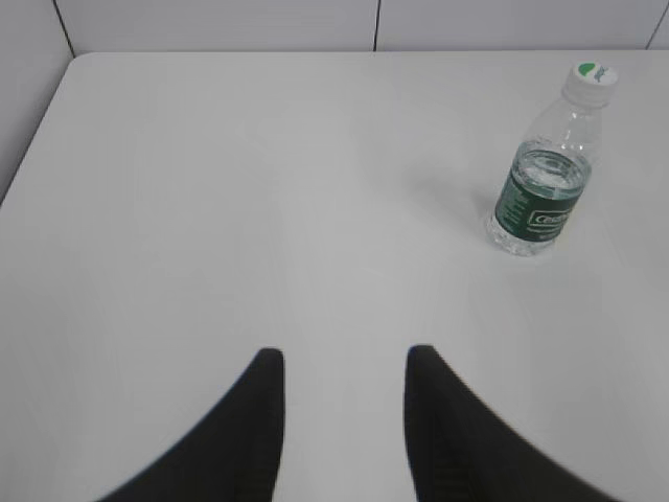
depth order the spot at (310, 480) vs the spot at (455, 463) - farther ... the spot at (310, 480)
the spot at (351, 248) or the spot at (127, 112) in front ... the spot at (351, 248)
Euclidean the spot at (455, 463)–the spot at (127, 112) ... 636 millimetres
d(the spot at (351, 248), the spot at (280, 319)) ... 98 millimetres
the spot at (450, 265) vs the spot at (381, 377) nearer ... the spot at (381, 377)
